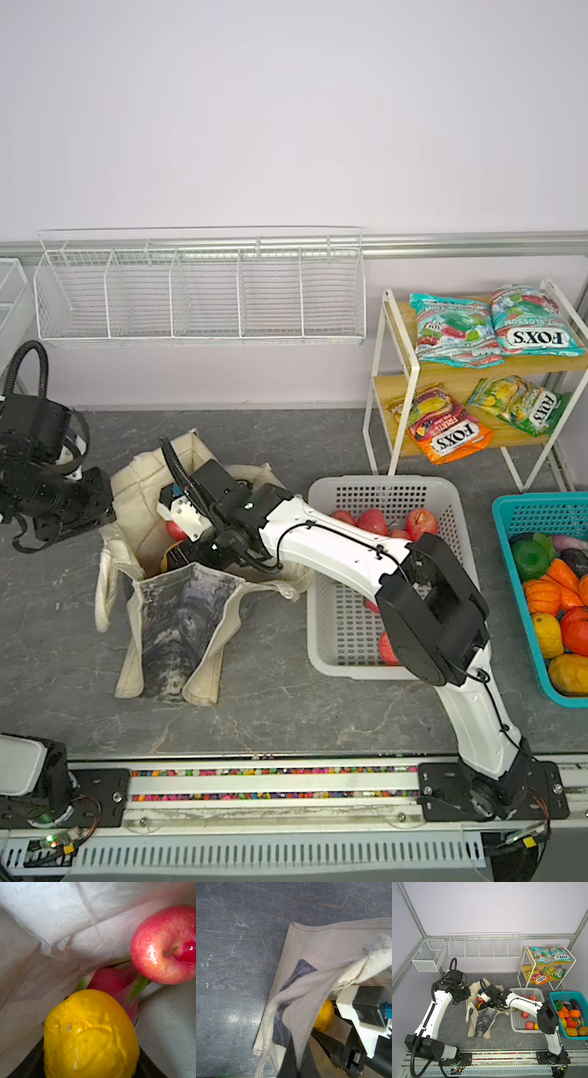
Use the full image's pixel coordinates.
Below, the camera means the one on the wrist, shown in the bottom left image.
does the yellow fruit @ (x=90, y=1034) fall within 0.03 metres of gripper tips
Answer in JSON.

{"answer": false}

